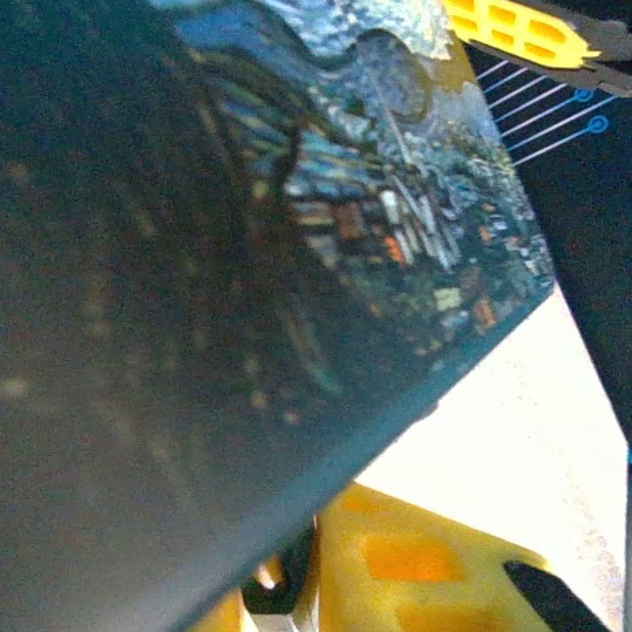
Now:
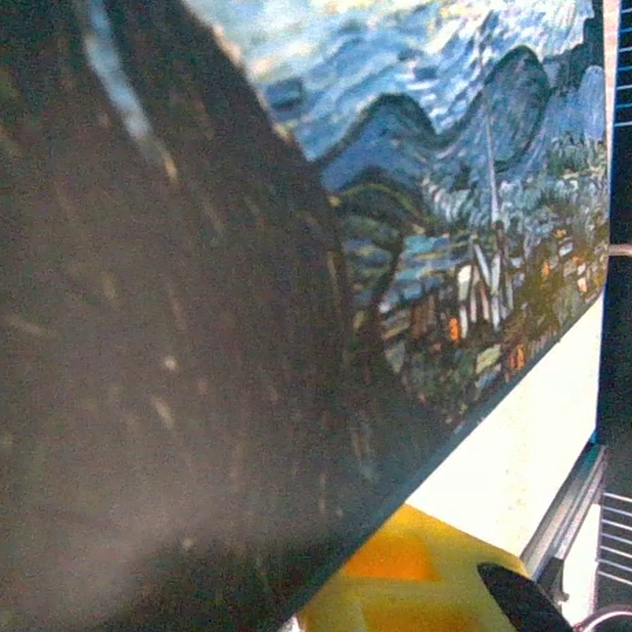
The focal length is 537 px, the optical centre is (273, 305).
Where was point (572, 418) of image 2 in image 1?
[601, 435]
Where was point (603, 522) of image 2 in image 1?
out of view
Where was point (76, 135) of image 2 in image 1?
out of view
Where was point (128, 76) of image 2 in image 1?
out of view
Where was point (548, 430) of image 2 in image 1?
[585, 450]
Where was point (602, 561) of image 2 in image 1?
out of view
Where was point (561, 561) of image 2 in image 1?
out of view
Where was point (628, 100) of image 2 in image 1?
[510, 145]
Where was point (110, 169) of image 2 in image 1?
out of view
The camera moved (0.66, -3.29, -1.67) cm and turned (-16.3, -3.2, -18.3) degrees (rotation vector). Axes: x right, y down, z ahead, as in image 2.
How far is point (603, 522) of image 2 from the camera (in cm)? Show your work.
Match in image 1: out of view, so can't triangulate
Estimated depth ~ 64.3 cm
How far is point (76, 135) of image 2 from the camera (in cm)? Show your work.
Match in image 1: out of view, so can't triangulate
Estimated depth ~ 3.8 cm
